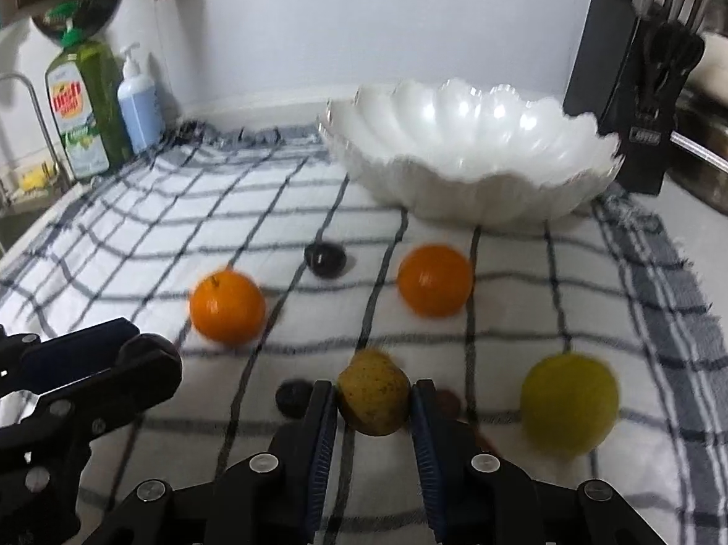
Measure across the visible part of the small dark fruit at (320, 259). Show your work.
True size ≈ 2.8 cm
Endpoints: (304, 257), (346, 263)
Apparent size = sqrt((346 - 304)^2 + (263 - 257)^2) = 42 px
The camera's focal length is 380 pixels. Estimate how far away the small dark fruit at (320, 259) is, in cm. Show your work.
Distance from the camera = focal length * true size / apparent size = 380 * 2.8 / 42 = 25.3 cm
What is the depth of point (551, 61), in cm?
42.1
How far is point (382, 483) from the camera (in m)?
0.153
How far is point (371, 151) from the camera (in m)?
0.377
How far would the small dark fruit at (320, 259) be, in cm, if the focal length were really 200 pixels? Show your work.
Distance from the camera = focal length * true size / apparent size = 200 * 2.8 / 42 = 13.3 cm
